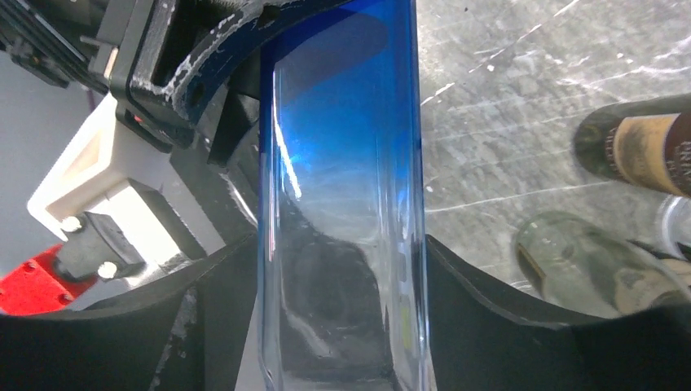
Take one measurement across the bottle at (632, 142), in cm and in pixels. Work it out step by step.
True size ≈ 6.6 cm
Endpoints: (632, 103), (632, 183)
Apparent size = 183 - 103 = 80 px
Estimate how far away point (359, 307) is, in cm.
12.3
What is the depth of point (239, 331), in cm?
11.6
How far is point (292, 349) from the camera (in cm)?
12.2
